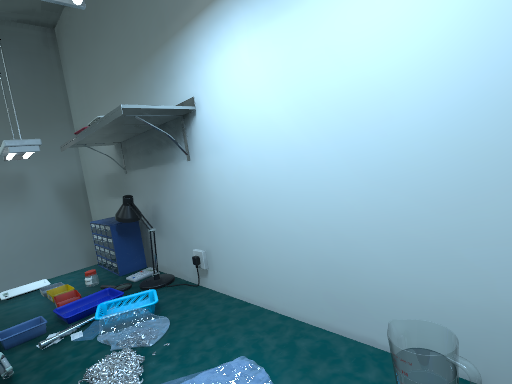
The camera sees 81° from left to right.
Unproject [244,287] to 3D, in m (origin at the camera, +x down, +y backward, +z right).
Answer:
(0.380, -1.201, -0.046)

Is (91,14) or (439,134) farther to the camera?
(91,14)

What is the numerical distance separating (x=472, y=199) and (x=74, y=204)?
2758 mm

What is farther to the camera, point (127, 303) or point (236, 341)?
point (127, 303)

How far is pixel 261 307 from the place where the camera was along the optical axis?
3.585 ft

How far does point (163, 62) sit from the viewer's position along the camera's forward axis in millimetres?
1355

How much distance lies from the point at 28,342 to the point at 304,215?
1086 millimetres

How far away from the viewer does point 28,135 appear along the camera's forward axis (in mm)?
2345

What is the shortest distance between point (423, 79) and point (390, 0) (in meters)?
0.19

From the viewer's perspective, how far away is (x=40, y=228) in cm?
237.7

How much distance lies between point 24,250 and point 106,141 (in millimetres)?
1289

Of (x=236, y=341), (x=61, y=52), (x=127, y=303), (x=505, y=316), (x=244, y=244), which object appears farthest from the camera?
(x=61, y=52)

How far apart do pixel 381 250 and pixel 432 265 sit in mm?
116

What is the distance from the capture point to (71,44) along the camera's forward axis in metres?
2.24

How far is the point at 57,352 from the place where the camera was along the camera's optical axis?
989 millimetres

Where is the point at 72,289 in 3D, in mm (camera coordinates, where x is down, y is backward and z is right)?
(478, -1480, -899)

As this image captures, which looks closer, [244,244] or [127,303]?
[244,244]

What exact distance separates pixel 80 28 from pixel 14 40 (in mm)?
704

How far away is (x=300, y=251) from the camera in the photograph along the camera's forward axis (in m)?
0.96

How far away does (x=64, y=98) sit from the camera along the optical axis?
251.8 centimetres

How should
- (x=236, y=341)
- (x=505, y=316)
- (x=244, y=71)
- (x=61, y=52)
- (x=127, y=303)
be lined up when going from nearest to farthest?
(x=505, y=316)
(x=236, y=341)
(x=244, y=71)
(x=127, y=303)
(x=61, y=52)

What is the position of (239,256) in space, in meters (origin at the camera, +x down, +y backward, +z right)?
(0.254, -1.191, -0.065)

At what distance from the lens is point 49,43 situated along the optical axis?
2.46 meters
